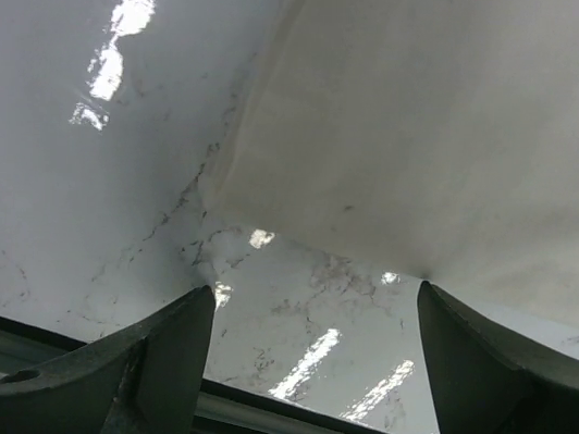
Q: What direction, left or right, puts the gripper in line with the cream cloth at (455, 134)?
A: right
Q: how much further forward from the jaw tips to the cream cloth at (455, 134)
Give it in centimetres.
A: 2.8
